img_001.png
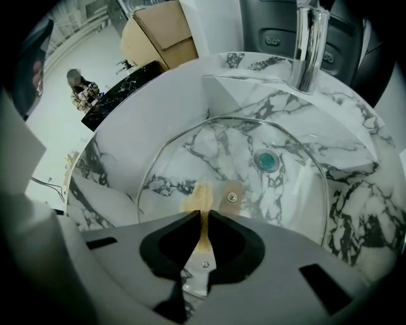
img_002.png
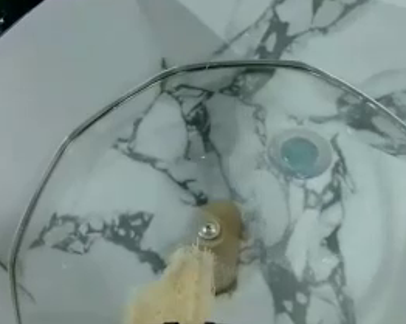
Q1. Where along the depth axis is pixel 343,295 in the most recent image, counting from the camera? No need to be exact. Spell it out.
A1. fourteen centimetres

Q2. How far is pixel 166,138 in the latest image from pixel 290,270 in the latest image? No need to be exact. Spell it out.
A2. nineteen centimetres

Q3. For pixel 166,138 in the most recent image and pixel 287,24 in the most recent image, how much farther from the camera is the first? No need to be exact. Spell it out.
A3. nine centimetres

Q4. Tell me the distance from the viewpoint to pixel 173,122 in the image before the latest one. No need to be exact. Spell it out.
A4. twenty centimetres

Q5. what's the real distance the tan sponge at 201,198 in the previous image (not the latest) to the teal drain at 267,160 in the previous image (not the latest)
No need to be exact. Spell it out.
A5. seventeen centimetres

